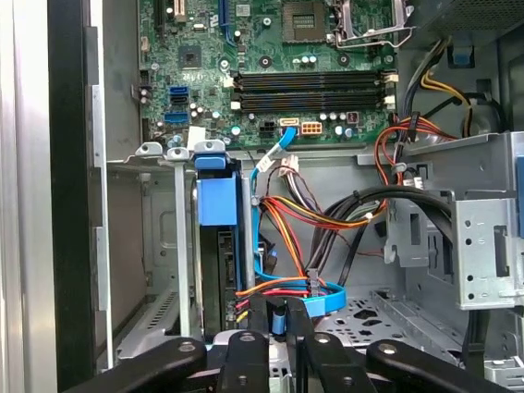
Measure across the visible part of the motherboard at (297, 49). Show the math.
Actual size ≈ 24.7 cm
Endpoints: (140, 49), (394, 49)
Size in pixels = 394 - 140 = 254 px
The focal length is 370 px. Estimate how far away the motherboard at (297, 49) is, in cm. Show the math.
Depth = focal length · actual size / size in pixels = 370 · 24.7 / 254 = 36.0 cm
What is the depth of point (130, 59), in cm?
33.3
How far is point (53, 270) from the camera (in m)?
0.19
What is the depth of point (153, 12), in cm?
35.8
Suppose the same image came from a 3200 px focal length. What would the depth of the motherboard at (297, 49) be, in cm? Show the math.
Depth = focal length · actual size / size in pixels = 3200 · 24.7 / 254 = 311.2 cm
